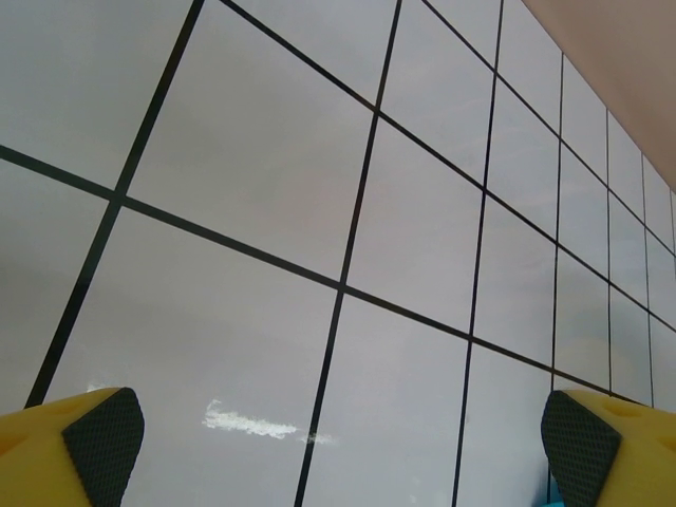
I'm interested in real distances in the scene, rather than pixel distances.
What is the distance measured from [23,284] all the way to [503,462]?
25.9cm

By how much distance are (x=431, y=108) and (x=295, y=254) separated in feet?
0.46

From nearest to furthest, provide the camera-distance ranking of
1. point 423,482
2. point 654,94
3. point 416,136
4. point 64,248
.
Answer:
point 64,248, point 423,482, point 416,136, point 654,94

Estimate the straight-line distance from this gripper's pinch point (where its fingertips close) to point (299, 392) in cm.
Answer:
8.4

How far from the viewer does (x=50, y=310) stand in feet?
0.41

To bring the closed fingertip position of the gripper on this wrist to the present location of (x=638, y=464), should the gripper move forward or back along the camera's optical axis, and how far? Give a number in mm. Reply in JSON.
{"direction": "back", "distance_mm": 28}

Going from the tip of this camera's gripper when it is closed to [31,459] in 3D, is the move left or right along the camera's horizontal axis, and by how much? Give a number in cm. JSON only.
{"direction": "left", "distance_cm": 4.8}

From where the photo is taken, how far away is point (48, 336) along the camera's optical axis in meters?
0.12

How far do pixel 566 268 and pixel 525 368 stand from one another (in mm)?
105

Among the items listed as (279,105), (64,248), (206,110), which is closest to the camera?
(64,248)

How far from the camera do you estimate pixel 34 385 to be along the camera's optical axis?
0.395 feet

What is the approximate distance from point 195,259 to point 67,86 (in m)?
0.07

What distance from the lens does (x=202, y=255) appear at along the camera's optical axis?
0.16 meters

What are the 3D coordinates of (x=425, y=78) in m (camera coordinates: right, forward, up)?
(0.055, 0.256, 0.109)

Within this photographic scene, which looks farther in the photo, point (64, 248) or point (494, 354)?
point (494, 354)

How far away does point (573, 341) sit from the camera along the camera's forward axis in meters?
0.33

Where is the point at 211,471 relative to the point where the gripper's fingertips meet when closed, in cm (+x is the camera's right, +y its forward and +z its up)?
(-4.5, 5.3, -4.2)

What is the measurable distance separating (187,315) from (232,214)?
43mm

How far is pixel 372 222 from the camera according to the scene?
21.2cm

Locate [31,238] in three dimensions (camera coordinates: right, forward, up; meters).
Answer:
(-0.092, 0.125, 0.005)

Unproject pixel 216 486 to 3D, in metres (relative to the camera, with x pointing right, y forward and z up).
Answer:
(-0.043, 0.147, -0.082)

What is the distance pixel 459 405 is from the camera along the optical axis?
9.17 inches

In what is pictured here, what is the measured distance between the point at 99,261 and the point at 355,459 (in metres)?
0.13

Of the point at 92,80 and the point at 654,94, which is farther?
the point at 654,94

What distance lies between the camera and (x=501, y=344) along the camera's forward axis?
0.872ft

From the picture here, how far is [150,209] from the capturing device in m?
0.15

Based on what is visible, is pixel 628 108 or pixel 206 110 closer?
pixel 206 110
